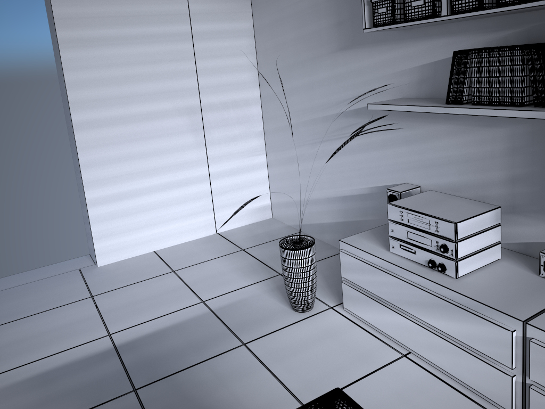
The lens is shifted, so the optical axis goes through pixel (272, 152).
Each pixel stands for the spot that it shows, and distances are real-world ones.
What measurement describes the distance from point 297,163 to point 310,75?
81 cm

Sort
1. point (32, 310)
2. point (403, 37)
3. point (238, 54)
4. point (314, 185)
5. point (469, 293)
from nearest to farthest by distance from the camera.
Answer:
1. point (469, 293)
2. point (403, 37)
3. point (32, 310)
4. point (314, 185)
5. point (238, 54)

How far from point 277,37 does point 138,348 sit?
2596 millimetres

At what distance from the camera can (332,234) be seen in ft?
12.4

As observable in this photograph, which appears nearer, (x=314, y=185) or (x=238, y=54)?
(x=314, y=185)

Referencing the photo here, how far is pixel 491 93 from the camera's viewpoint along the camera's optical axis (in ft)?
6.89

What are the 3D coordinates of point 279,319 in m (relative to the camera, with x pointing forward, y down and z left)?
(2.80, 1.00, -0.04)

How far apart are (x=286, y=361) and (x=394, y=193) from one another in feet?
3.74

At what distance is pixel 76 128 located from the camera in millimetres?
3639

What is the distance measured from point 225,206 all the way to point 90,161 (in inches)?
50.0

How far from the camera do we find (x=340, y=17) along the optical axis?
10.6 feet

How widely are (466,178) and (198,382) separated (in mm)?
1759

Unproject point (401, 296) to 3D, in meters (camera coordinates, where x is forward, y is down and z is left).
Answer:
(2.33, 0.72, -0.64)

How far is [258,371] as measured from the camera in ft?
7.71

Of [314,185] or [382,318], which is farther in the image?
[314,185]

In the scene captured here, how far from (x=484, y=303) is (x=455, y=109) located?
87cm

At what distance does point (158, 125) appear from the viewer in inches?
156

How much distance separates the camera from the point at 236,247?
3.98 m

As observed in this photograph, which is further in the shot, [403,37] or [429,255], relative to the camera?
[403,37]

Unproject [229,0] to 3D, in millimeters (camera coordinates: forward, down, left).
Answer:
(4155, -1341, 380)

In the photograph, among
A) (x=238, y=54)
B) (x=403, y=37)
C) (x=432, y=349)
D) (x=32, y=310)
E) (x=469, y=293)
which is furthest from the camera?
(x=238, y=54)

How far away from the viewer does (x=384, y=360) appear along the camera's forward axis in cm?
234

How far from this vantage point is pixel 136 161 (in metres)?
3.90
